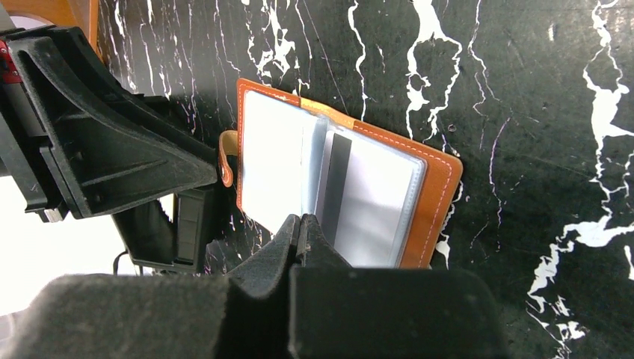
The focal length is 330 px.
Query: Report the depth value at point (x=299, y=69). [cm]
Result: Roughly 19.3 cm from the viewpoint.
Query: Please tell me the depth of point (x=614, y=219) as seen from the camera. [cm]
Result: Roughly 10.2 cm from the viewpoint.
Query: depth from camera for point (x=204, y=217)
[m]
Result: 0.287 m.
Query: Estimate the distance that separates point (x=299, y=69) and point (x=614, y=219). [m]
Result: Straight line: 0.160 m.
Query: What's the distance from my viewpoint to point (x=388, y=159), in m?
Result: I'd say 0.149 m.
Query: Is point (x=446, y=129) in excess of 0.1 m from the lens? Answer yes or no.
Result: yes
